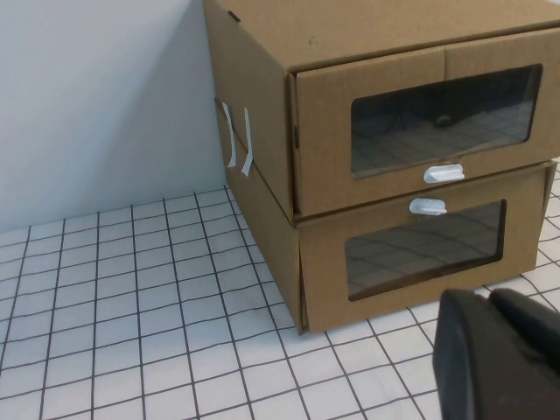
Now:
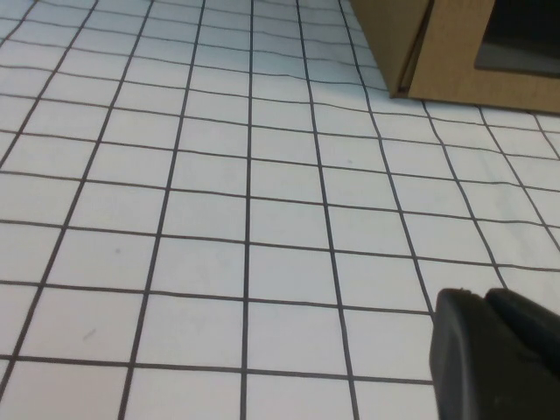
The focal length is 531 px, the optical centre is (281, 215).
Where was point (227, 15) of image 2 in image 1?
[158, 290]
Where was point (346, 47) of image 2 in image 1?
[256, 288]
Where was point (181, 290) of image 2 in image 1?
out of view
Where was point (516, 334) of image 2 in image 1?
on the gripper
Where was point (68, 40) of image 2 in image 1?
[42, 380]
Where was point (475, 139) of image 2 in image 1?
[369, 356]
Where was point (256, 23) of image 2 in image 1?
[182, 290]
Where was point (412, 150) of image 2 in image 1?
[324, 391]
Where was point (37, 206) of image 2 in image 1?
out of view
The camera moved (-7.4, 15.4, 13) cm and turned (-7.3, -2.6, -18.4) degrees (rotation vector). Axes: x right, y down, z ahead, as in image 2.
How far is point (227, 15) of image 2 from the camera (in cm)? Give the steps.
Match in image 1: (158, 290)
Lens distortion: small
Without the rotation = (158, 290) rotated by (7.3, 2.6, 18.4) degrees = (177, 185)
Shift in y = 185 - 15 = 170 px
Pixels from centre = 185 - 215 = -30 px
Depth = (focal length × move down - pixels from centre × move ahead) / shift = (531 × 15.4 - (-30) × 13) / 170 = (8177.4 - (-390)) / 170 = 8567.4 / 170 = 50.4 cm
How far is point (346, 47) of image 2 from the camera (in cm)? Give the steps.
Match in image 1: (256, 288)
Lens distortion: small
Without the rotation = (256, 288) rotated by (7.3, 2.6, 18.4) degrees = (269, 213)
Shift in y = 213 - 47 = 166 px
Pixels from centre = 213 - 215 = -2 px
Depth = (focal length × move down - pixels from centre × move ahead) / shift = (531 × 15.4 - (-2) × 13) / 166 = (8177.4 - (-26)) / 166 = 8203.4 / 166 = 49.4 cm
